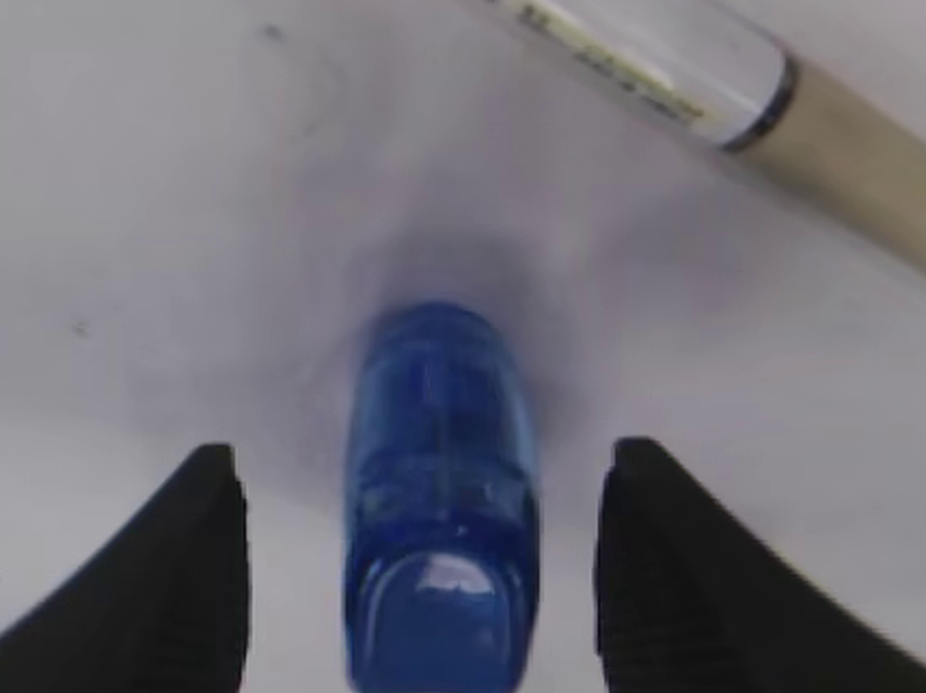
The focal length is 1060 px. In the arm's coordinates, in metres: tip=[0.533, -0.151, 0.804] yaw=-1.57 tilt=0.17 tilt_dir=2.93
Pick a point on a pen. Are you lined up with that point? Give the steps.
Pen: pixel (685, 78)
Spot straight below the gripper: (416, 473)
Offset right in the image ≈ 0.026 m
Offset up in the image ≈ 0.045 m
Image right, in the arm's axes = (cos(yaw), sin(yaw)) = (cos(-1.57), sin(-1.57)) = (0.001, -1.000)
Image up, in the arm's axes = (-sin(yaw), cos(yaw)) = (1.000, 0.001)
Move = offset right × image right + offset up × image up = 0.026 × (0.001, -1.000) + 0.045 × (1.000, 0.001) = (0.045, -0.026) m
New position = tip + move = (0.533, -0.151) + (0.045, -0.026) = (0.578, -0.177) m
Length of the move = √(0.045² + (-0.026)²) = 0.052 m
Lined up (within 0.02 m)? 0.052 ≥ 0.02, so no
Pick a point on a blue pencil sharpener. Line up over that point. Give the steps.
Blue pencil sharpener: pixel (439, 499)
Spot straight below the gripper: (416, 473)
Offset right in the image ≈ 0.003 m
Offset up in the image ≈ 0.014 m, after correcting for the viewing angle (in raw pixels, the point is below the landing spot)
Image right, in the arm's axes = (cos(yaw), sin(yaw)) = (cos(-1.57), sin(-1.57)) = (0.001, -1.000)
Image up, in the arm's axes = (-sin(yaw), cos(yaw)) = (1.000, 0.001)
Move = offset right × image right + offset up × image up = 0.003 × (0.001, -1.000) + 0.014 × (1.000, 0.001) = (0.014, -0.003) m
New position = tip + move = (0.533, -0.151) + (0.014, -0.003) = (0.547, -0.154) m
Length of the move = √(0.014² + (-0.003)²) = 0.014 m
Lined up before moving (within 0.02 m)? 0.014 < 0.02, so yes
